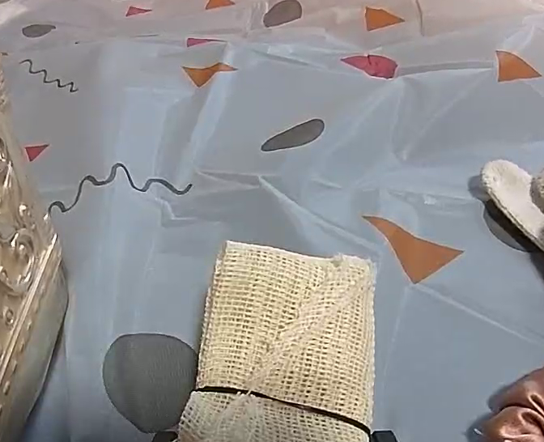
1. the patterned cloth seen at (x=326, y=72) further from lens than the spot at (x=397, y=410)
Yes
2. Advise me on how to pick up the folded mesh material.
Grip it gently across its folded sides so the loose weave doesn't snag or unfold.
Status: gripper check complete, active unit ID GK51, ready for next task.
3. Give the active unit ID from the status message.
GK51
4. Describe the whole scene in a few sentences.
A folded, cream-coloured piece of open-weave mesh with a dark band across it lies on a creased, pale blue-grey covering printed with orange, pink and grey shapes and squiggly lines. An ornate silvery object stands at the left edge. At the right edge are part of a fuzzy off-white item and a bit of shiny pinkish-brown fabric.
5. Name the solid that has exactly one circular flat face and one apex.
A cone
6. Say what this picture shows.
It shows a folded cream mesh cloth on a pale covering printed with colourful shapes, with a few other items partly visible at the sides.
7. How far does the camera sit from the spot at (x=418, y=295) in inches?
5.8
